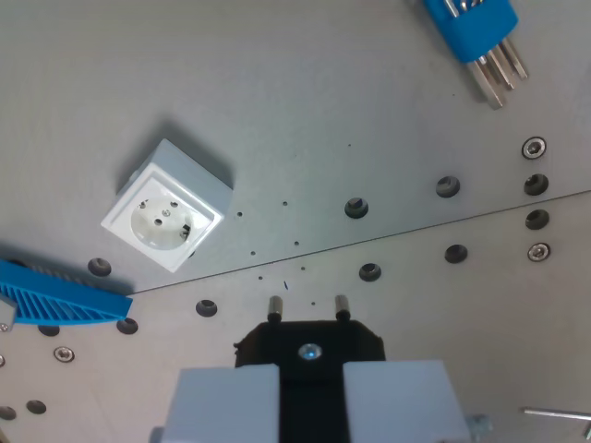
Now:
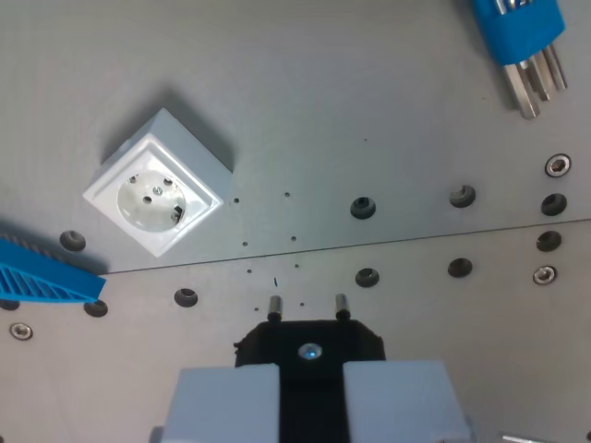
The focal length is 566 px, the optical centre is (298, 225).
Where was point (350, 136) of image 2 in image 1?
[335, 143]
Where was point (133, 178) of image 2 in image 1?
[142, 204]
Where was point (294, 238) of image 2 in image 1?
[296, 243]
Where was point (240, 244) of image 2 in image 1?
[248, 253]
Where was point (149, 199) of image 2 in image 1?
[159, 221]
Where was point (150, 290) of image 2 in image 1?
[173, 304]
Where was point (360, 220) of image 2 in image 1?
[355, 219]
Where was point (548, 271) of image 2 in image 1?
[541, 248]
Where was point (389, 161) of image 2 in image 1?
[374, 162]
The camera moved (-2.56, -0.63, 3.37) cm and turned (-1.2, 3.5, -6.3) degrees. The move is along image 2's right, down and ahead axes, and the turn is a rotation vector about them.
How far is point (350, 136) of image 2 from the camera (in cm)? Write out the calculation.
Same point in image 1: (335, 143)
Lens distortion: small
Without the rotation = (335, 143) rotated by (1.2, -3.5, 6.3) degrees = (310, 134)
Shift in x = 310 - 350 = -40 px
Pixels from centre = 310 - 298 = 12 px
Depth = (focal length * move right - pixels from centre * move ahead) / shift = (566 * (-2.56) - 12 * 3.37) / (-40) = (-1448.96 - 40.44) / (-40) = -1489.4 / (-40) = 37.2 cm
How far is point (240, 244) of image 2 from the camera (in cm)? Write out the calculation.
Same point in image 1: (248, 253)
Lens distortion: small
Without the rotation = (248, 253) rotated by (1.2, -3.5, 6.3) degrees = (211, 234)
Shift in x = 211 - 240 = -29 px
Pixels from centre = 211 - 298 = -87 px
Depth = (focal length * move right - pixels from centre * move ahead) / shift = (566 * (-2.56) - (-87) * 3.37) / (-29) = (-1448.96 - (-293.19)) / (-29) = -1155.77 / (-29) = 39.9 cm
